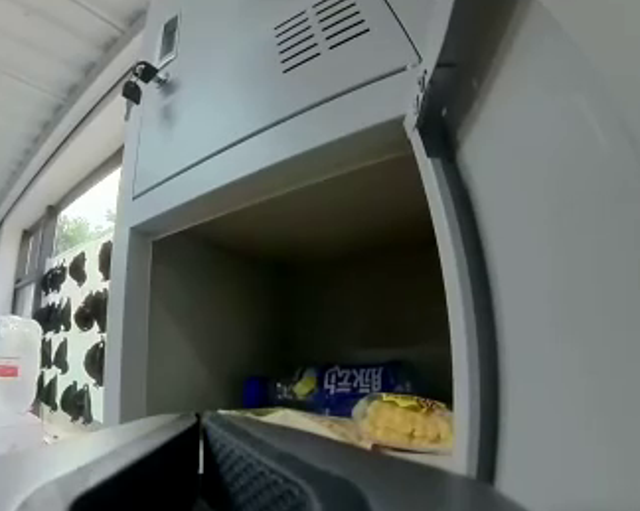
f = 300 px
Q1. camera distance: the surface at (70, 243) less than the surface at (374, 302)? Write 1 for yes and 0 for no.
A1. 0

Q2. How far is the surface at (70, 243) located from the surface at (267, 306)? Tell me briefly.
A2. roughly 2271 mm

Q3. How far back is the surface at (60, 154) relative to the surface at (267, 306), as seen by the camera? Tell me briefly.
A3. By about 1048 mm.

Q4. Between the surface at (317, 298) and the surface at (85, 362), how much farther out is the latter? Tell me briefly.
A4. Around 830 mm, I think.

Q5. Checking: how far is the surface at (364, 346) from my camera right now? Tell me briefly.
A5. It's about 519 mm away.

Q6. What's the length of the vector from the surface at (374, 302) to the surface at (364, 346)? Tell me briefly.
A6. Approximately 74 mm.

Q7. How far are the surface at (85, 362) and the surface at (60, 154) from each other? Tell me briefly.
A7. 1544 mm or so.

